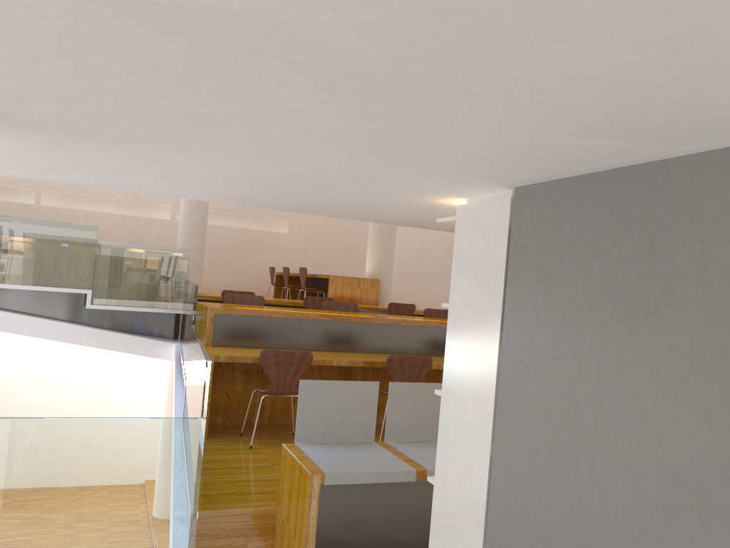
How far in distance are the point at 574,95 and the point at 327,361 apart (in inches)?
156

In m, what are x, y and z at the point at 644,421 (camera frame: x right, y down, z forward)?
(0.65, 0.34, 1.46)

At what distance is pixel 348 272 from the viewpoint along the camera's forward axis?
41.8ft

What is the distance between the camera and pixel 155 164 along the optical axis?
2.18 metres

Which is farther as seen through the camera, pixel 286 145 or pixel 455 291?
pixel 455 291

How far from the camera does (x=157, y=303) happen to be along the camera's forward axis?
25.8 ft

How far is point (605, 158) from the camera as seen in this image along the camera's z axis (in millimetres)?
1521

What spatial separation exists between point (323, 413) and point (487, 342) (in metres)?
1.53

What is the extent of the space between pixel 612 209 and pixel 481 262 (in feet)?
2.02

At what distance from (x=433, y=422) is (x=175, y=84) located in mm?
2809

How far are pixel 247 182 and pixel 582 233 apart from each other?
50.2 inches

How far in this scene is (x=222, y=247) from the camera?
11804 millimetres

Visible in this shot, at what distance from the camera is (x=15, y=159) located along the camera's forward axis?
92.1 inches

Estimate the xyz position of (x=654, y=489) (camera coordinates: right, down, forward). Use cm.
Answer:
(65, 48, 142)

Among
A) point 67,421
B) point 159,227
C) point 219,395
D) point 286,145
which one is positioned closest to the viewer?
point 286,145

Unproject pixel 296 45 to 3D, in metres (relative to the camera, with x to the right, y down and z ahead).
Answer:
(-0.10, -0.35, 0.96)

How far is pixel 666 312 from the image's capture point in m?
1.43

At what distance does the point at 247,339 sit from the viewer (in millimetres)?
5165

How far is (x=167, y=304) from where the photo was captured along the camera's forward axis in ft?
26.0

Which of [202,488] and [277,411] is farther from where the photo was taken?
[277,411]

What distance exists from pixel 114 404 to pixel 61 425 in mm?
9013

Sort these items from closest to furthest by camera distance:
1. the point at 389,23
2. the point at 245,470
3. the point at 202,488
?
the point at 389,23, the point at 202,488, the point at 245,470
